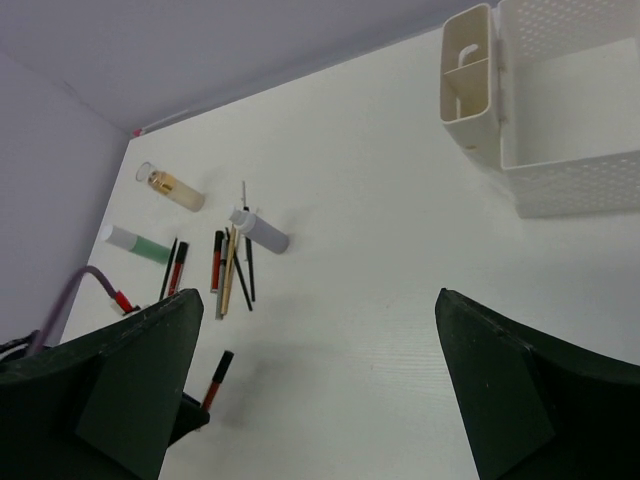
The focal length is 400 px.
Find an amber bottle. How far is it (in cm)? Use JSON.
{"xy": [172, 187], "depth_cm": 65.4}
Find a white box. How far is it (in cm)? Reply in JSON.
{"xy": [570, 110], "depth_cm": 41.3}
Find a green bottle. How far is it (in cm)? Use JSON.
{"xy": [140, 244], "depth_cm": 64.7}
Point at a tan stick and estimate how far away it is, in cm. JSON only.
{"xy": [230, 270], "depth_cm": 59.6}
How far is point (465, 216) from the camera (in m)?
0.434
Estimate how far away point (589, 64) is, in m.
0.421
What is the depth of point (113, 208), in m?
0.877
